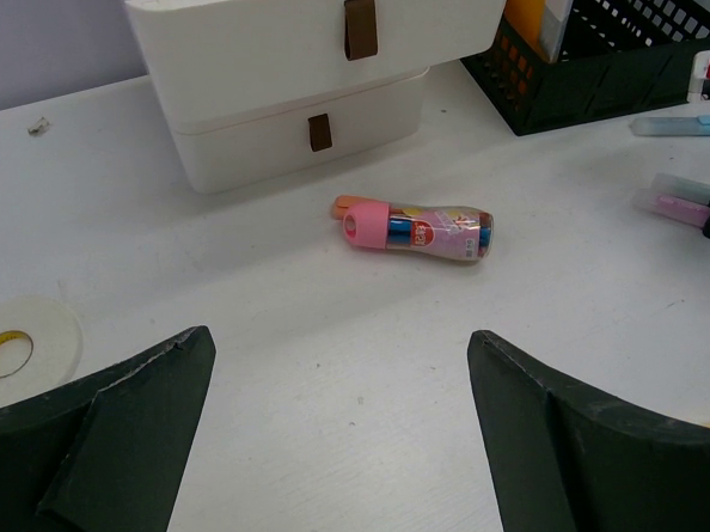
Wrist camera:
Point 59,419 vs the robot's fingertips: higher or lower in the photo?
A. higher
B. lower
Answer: B
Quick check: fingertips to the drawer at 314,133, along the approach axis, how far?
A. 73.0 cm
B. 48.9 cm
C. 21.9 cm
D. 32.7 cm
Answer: D
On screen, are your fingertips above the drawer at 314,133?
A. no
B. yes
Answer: A
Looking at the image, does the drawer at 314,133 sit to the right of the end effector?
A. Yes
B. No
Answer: B
